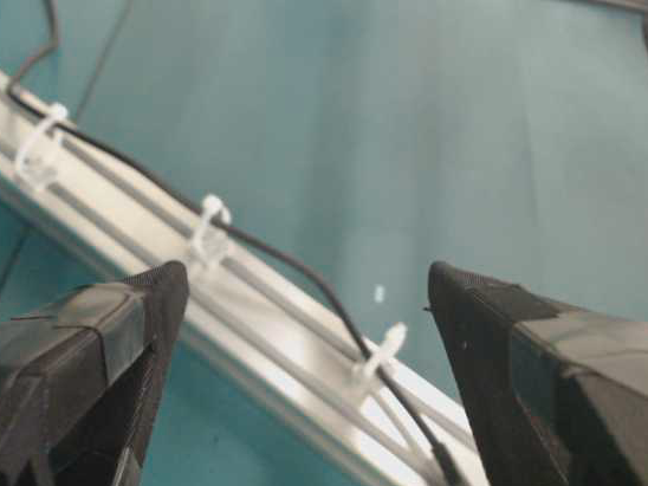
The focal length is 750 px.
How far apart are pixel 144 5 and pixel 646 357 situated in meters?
0.584

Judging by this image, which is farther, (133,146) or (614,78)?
(614,78)

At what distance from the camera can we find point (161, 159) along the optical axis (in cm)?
51.0

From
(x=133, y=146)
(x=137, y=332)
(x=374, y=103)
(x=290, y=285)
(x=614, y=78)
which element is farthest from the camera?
(x=614, y=78)

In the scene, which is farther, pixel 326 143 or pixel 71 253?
pixel 326 143

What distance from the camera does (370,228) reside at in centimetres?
50.6

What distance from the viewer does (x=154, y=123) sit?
52.9 cm

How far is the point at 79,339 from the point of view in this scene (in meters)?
0.105

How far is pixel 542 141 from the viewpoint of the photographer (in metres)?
0.595

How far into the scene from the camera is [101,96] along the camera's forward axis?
0.537 m

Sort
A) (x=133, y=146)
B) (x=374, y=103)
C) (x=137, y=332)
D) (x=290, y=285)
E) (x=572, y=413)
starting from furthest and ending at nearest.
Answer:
(x=374, y=103)
(x=133, y=146)
(x=290, y=285)
(x=137, y=332)
(x=572, y=413)

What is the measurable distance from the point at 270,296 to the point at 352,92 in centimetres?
22.7

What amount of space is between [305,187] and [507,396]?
39.2 cm

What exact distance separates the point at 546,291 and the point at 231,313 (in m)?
0.218

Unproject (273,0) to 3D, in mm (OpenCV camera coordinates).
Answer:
(-43, -208, 646)

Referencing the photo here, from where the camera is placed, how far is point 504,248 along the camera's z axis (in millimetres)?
517

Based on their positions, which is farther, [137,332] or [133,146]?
[133,146]

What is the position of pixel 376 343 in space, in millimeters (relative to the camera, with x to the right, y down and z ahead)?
(31, 60, 451)

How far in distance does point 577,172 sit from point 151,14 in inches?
14.13

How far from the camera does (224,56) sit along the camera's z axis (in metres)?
0.588

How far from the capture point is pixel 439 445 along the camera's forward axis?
382 millimetres

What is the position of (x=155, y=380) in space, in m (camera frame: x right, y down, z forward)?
(-0.031, 0.026, 0.141)

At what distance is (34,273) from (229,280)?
114 millimetres
